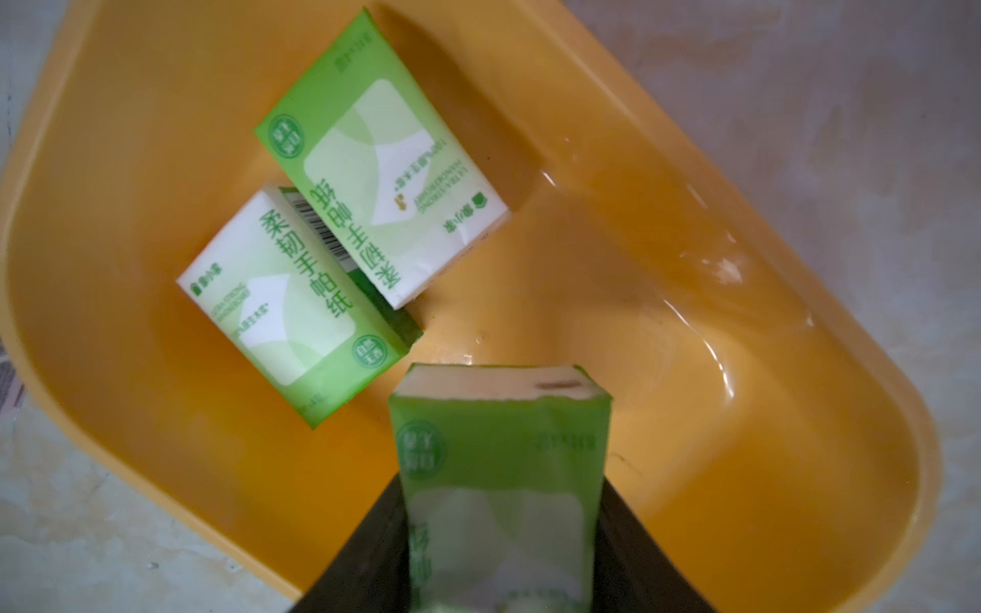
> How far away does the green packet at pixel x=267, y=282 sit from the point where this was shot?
12.1 cm
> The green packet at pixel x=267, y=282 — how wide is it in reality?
5.0 cm
